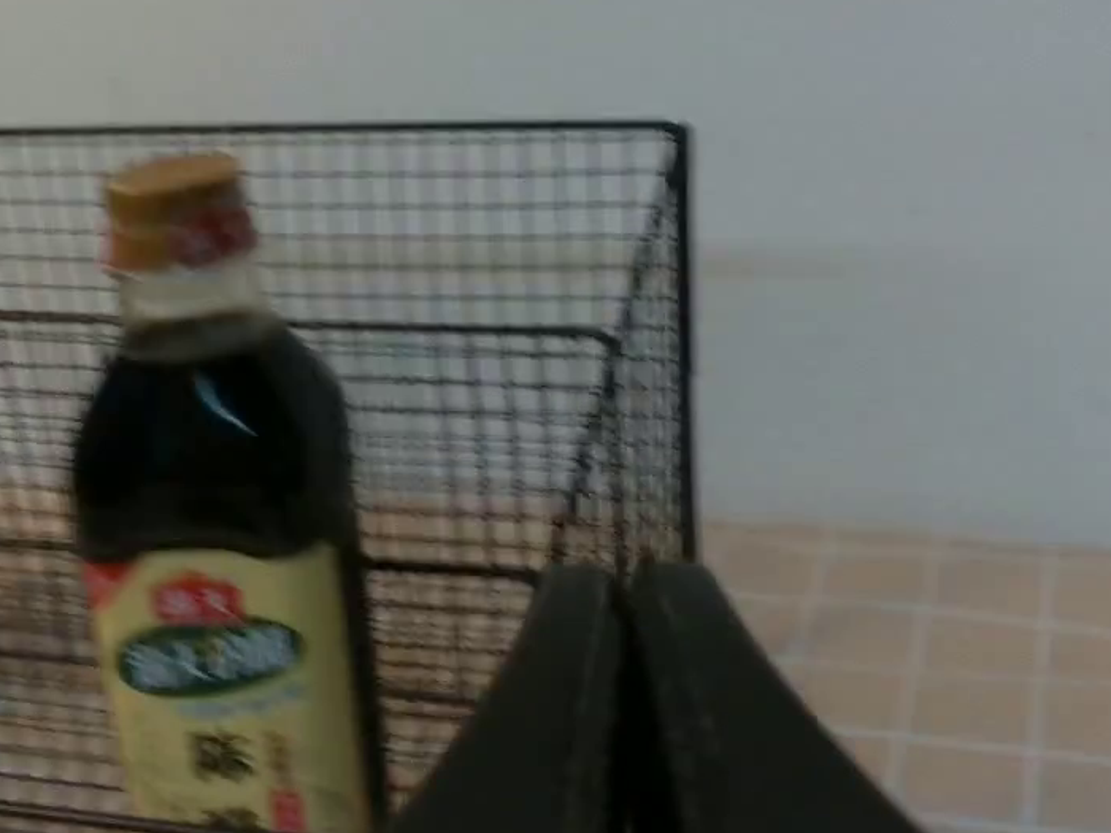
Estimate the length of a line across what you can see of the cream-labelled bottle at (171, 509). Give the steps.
Actual size ≈ 7.1 cm
Opposite edges: (72, 521), (352, 488)
Size in pixels = √((352 − 72)² + (521 − 488)²) = 282 px
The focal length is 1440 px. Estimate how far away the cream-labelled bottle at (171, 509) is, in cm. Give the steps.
Distance = focal length × actual size ÷ size in pixels = 1440 × 7.1 ÷ 282 = 36.3 cm
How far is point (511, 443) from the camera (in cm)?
71.8
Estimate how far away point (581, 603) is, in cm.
10.5
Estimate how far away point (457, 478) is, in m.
0.74
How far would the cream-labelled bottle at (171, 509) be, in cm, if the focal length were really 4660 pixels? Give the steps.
Distance = focal length × actual size ÷ size in pixels = 4660 × 7.1 ÷ 282 = 117.3 cm
